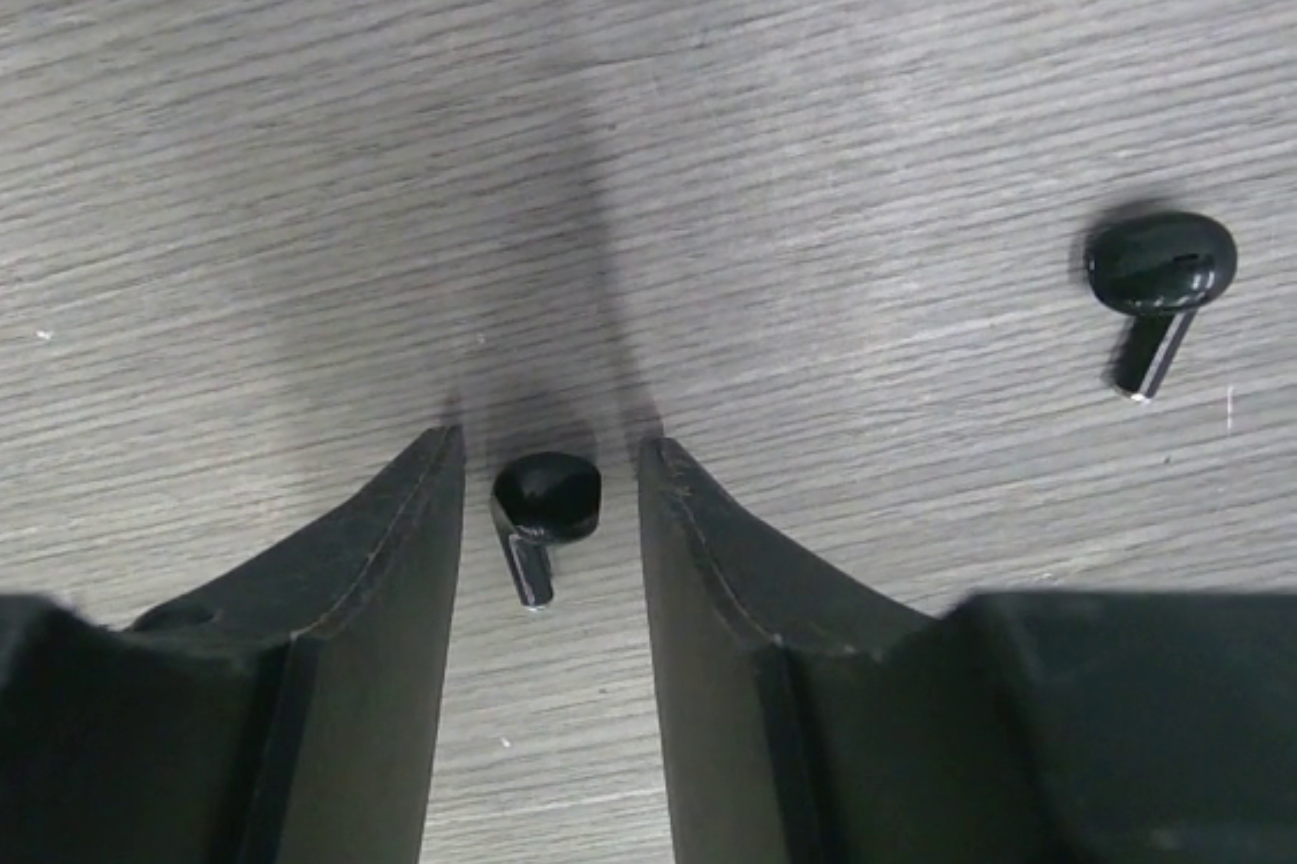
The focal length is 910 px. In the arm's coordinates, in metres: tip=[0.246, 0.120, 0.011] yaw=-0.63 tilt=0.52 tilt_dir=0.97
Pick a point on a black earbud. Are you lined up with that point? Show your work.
Black earbud: at (1162, 263)
Spot straight below the gripper: (546, 461)
Offset right in the image ≈ 0.089 m
Offset up in the image ≈ 0.038 m
Image right, in the arm's axes = (cos(yaw), sin(yaw)) = (cos(-0.63), sin(-0.63)) = (0.808, -0.589)
Image up, in the arm's axes = (-sin(yaw), cos(yaw)) = (0.589, 0.808)
Move = offset right · image right + offset up · image up = 0.089 · (0.808, -0.589) + 0.038 · (0.589, 0.808) = (0.094, -0.022) m
Target = tip + move = (0.246, 0.120) + (0.094, -0.022) = (0.340, 0.098) m
Length of the move = √(0.094² + (-0.022)²) = 0.097 m
Lined up (within 0.02 m)? 0.097 ≥ 0.02, so no
